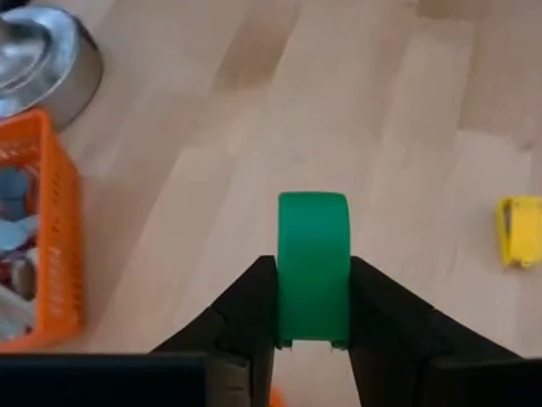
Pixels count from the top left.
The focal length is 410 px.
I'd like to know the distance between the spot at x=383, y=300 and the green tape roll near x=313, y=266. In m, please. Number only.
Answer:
0.022
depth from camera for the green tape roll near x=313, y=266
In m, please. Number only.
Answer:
0.096
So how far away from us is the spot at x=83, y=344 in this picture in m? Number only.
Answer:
0.252
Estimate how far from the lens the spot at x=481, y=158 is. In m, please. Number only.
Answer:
0.261
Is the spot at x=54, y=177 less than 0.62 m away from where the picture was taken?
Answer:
yes
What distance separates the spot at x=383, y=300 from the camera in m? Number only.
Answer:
0.078
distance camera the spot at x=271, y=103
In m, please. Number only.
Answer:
0.307
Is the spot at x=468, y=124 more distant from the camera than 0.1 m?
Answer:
yes
